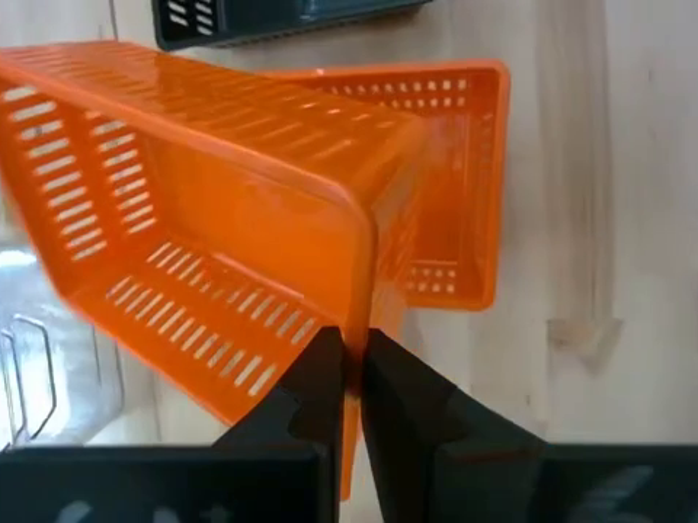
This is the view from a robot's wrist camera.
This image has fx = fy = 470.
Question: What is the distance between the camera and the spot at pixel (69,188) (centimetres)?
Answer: 17.8

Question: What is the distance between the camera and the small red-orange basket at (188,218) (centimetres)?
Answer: 20.2

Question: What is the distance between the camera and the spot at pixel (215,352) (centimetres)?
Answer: 17.0

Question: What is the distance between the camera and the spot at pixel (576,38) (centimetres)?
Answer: 27.1

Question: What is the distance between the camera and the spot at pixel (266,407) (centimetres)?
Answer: 6.7

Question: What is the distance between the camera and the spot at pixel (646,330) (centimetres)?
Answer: 28.6

